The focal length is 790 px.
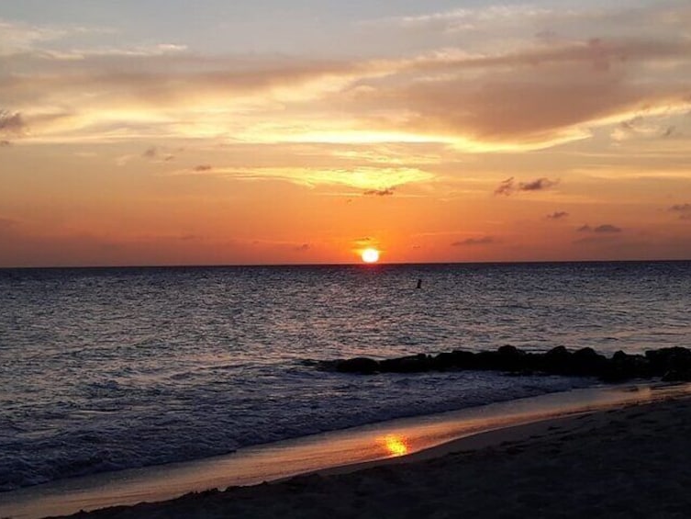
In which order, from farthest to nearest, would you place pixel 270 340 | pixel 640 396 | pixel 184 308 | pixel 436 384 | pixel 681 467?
pixel 184 308 → pixel 270 340 → pixel 436 384 → pixel 640 396 → pixel 681 467

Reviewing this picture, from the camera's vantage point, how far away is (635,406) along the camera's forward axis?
17.1 m

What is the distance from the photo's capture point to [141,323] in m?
53.0

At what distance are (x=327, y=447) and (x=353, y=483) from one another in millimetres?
4774

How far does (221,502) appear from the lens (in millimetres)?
10573

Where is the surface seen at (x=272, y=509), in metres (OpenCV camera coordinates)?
(-0.93, 3.17, 10.03)

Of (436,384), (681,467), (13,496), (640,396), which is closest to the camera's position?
(681,467)

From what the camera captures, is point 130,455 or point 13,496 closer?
point 13,496

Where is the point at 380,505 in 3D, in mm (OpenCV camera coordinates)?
(441, 3111, 9964)

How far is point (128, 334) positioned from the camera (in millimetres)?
45140

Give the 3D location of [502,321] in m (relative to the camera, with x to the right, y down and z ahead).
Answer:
(10.69, 4.19, 53.57)

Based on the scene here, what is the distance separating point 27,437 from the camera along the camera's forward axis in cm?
1706

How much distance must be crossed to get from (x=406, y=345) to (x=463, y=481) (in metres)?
28.8

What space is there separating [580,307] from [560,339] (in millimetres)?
24566

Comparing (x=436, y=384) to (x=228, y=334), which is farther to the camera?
(x=228, y=334)

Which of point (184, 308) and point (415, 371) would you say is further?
point (184, 308)

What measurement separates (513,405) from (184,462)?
957cm

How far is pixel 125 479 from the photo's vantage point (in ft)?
45.4

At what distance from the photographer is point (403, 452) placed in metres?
14.8

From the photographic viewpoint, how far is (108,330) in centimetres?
4870

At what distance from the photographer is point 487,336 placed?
43.6 m

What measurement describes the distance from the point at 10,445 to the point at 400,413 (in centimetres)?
907

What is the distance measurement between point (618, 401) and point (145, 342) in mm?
26587
